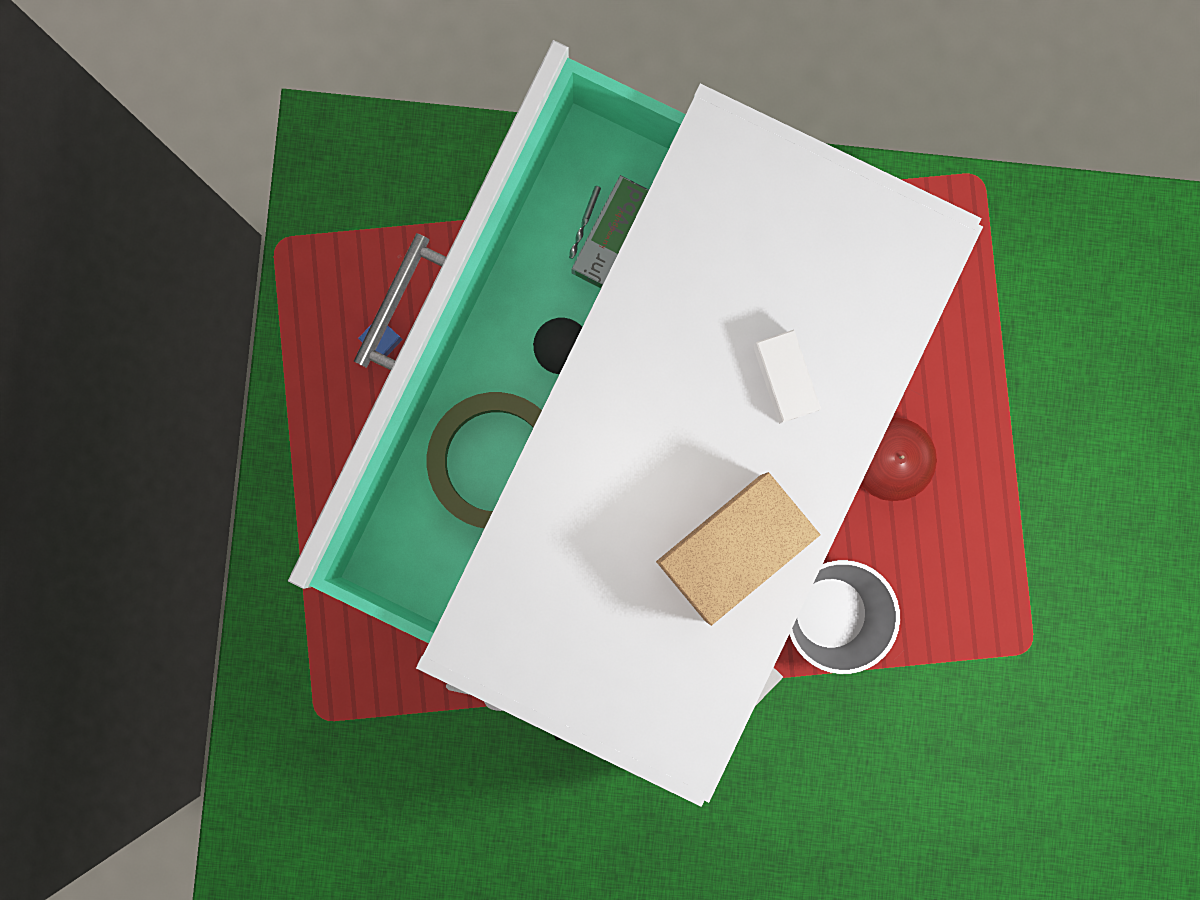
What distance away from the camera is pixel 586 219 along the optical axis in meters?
1.425

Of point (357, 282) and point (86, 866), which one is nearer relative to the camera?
point (357, 282)

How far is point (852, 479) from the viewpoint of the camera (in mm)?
1292

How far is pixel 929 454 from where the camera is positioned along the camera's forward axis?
1.513m

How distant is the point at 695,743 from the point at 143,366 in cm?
90.2

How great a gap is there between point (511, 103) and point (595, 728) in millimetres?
1421

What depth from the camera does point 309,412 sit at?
5.133ft

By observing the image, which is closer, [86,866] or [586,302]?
[586,302]

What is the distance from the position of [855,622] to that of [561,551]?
368 millimetres

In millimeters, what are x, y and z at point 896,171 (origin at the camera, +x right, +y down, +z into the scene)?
(251, -236, 1579)

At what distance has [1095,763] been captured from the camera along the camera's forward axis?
61.29 inches

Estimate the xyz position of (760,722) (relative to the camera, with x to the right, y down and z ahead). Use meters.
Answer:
(0.134, 0.228, 1.556)

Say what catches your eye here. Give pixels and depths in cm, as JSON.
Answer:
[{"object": "box", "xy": [738, 548], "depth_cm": 122.8}, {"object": "cup", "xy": [846, 618], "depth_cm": 155.6}]

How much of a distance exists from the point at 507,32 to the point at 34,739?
1.254m

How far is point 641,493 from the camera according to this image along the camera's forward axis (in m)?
1.290

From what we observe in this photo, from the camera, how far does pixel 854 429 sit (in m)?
1.293

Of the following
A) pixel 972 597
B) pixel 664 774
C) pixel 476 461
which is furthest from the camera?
pixel 972 597

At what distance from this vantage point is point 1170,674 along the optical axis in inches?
61.45
